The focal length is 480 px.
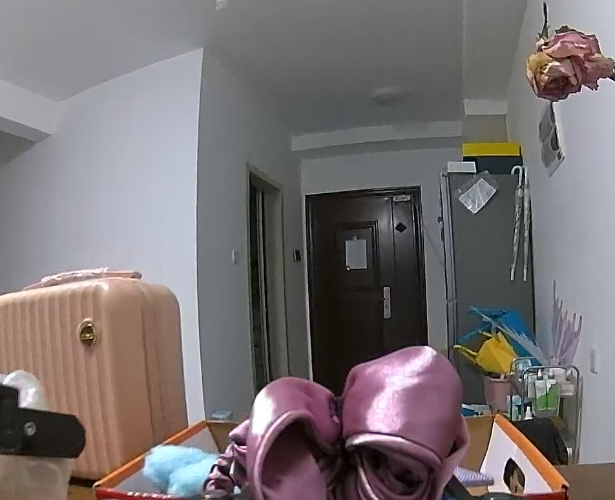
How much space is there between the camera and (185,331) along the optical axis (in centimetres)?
279.0

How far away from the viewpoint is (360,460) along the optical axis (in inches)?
4.27

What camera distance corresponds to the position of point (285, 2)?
8.406ft

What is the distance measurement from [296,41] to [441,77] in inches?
47.27

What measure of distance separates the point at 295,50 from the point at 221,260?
1.527 metres

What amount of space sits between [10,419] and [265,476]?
0.076 metres

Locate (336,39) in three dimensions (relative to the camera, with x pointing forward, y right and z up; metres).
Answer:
(3.012, 0.160, 1.428)

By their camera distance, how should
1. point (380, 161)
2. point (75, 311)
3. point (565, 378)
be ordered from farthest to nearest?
point (380, 161) → point (565, 378) → point (75, 311)

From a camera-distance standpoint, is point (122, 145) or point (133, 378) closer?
point (133, 378)

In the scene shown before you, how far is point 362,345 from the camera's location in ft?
15.417

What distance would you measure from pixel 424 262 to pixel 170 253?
2.661 metres

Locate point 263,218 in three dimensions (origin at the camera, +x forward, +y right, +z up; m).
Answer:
(4.166, -0.377, 0.283)

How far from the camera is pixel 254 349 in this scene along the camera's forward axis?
3628 mm

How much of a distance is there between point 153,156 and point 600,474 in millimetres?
3012

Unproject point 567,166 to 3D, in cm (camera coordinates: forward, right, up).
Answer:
(183.8, 108.8, 40.9)

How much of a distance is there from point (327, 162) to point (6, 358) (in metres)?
4.613

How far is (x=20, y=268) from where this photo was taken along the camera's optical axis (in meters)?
3.216

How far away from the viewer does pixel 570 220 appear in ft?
6.001

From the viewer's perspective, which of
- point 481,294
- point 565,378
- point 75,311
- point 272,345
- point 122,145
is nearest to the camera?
point 75,311

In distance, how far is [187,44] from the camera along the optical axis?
9.605 ft

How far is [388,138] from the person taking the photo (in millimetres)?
4572

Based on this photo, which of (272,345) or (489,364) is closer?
(489,364)

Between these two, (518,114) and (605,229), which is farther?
(518,114)
